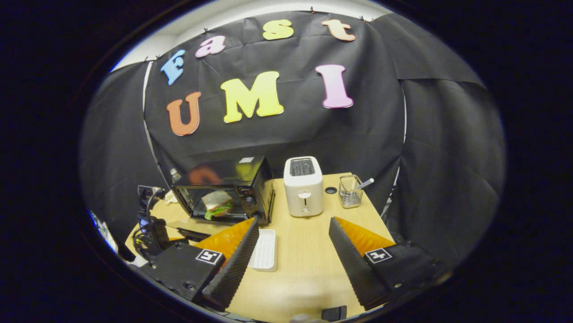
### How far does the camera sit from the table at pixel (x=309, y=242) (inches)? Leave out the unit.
14

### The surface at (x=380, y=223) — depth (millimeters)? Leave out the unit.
362

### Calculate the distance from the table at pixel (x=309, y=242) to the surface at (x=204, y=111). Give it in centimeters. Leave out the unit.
92

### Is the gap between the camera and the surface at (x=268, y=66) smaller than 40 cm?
Nope

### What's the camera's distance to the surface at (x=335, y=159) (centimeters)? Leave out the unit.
78

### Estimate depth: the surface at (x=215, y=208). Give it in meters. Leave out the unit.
0.46

